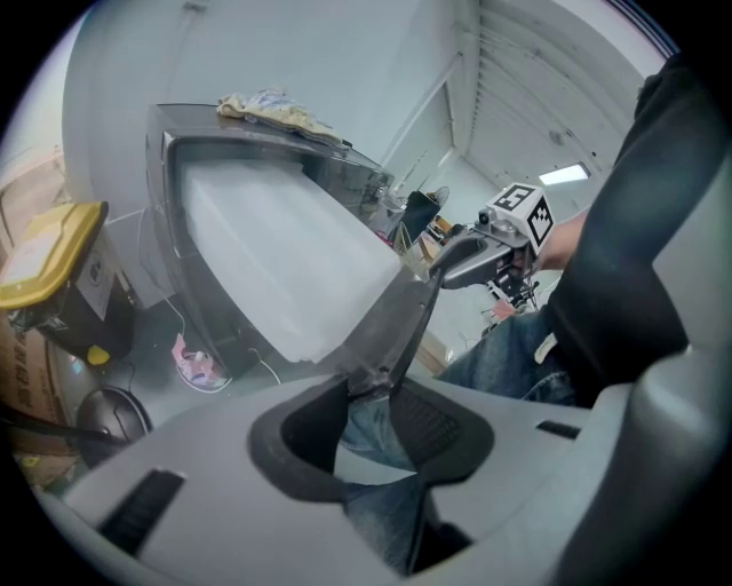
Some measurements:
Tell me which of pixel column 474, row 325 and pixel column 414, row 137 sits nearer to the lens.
pixel column 414, row 137
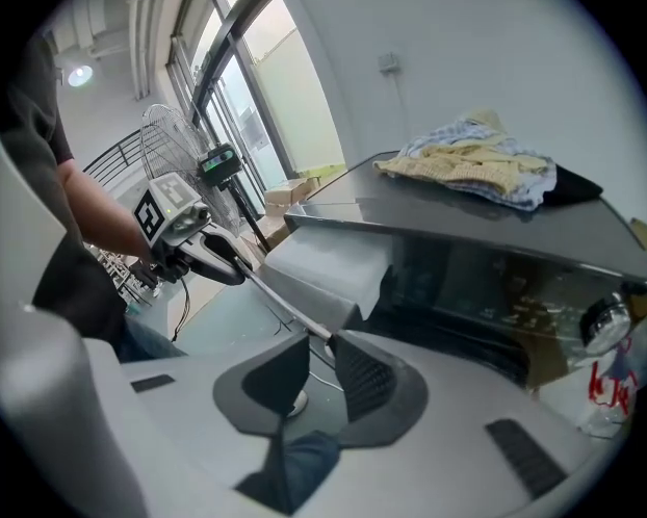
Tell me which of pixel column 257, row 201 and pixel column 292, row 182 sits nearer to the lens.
pixel column 292, row 182
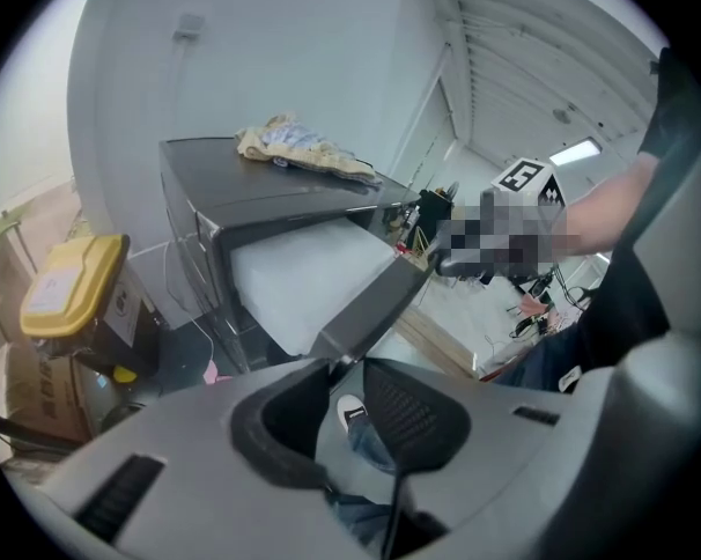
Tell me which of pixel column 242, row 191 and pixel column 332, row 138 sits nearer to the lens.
pixel column 242, row 191
